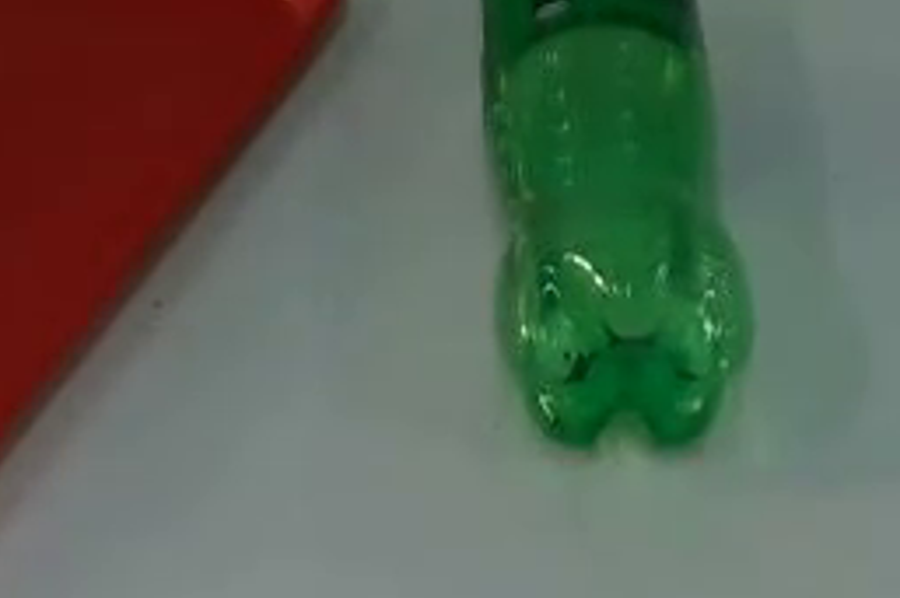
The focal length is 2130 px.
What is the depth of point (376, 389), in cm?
53.0
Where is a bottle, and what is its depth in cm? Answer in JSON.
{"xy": [628, 319], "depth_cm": 47.8}
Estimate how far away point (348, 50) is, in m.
0.620
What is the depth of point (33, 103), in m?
0.607
